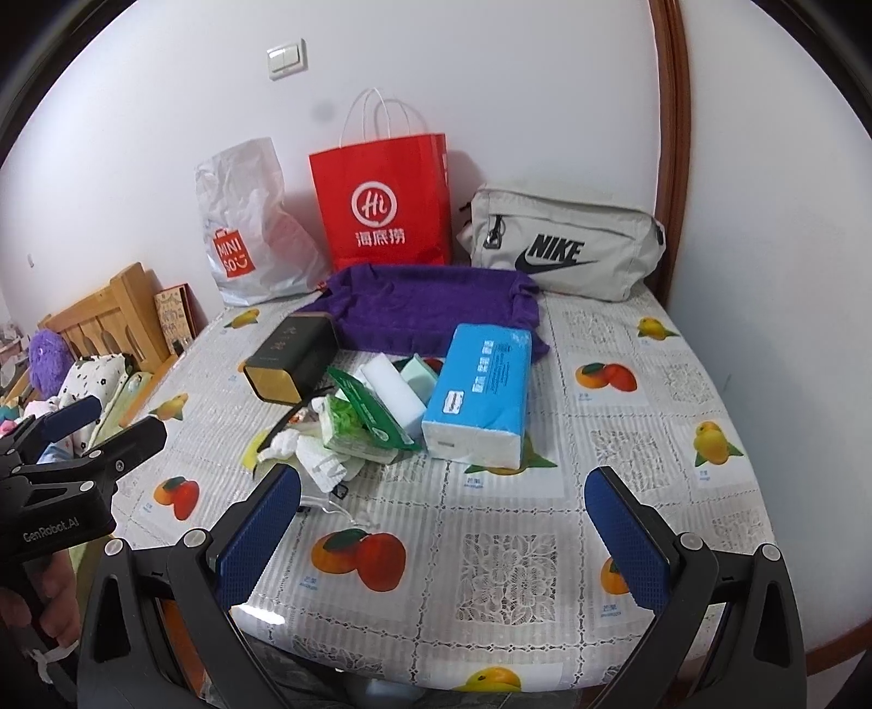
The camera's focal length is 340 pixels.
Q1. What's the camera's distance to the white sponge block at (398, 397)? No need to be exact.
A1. 315 millimetres.

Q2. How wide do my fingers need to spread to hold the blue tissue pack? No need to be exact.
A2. 87 millimetres.

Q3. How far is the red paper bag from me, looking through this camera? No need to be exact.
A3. 521 millimetres.

